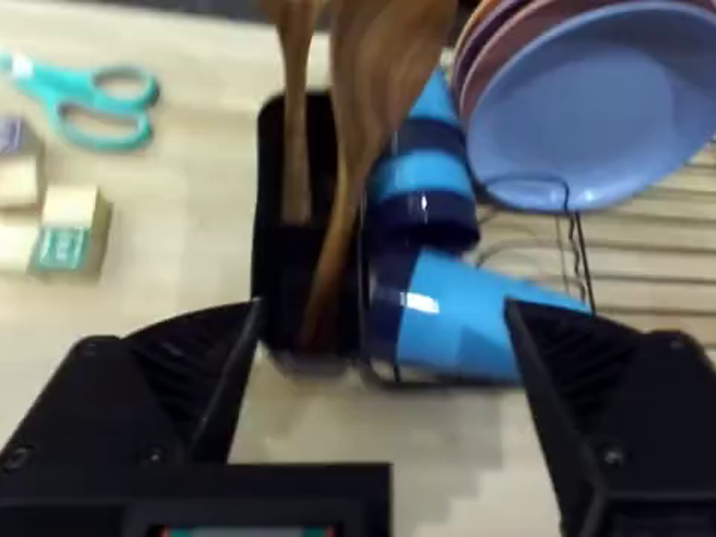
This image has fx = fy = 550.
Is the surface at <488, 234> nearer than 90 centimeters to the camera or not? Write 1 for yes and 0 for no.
1

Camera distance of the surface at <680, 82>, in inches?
Around 14 inches.

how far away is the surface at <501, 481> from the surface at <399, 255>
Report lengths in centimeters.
About 18 centimeters.

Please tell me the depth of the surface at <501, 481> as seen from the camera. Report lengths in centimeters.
It's 37 centimeters away.

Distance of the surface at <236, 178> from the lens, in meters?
It's 0.42 meters away.

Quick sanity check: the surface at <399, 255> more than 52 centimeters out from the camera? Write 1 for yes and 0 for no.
0

